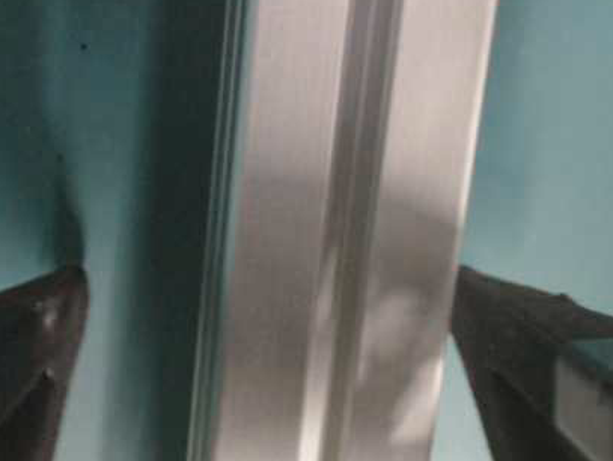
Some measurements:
**Question:** how far away is point <187, 187> from the camera in this shot
(in cm)
**Answer:** 18

**Question:** how far is point <514, 259> from point <115, 130> in real life
(in cm)
**Answer:** 8

**Question:** I need to know if point <588, 256> is closer than 9 cm to the camera. Answer yes or no.
**Answer:** no

**Question:** Taking depth into account, what's the distance between point <195, 125> and point <83, 180>? (in cm)
**Answer:** 2

**Question:** the depth at point <195, 125>? (in cm)
**Answer:** 18

**Question:** Kindly provide the distance between point <187, 187> and point <137, 389>. (in cm)
**Answer:** 4

**Question:** If I'm looking through this camera, how far away is point <115, 130>? (in cm)
**Answer:** 18

**Question:** What is the distance between the camera and point <137, 389>? (in cm)
**Answer:** 19

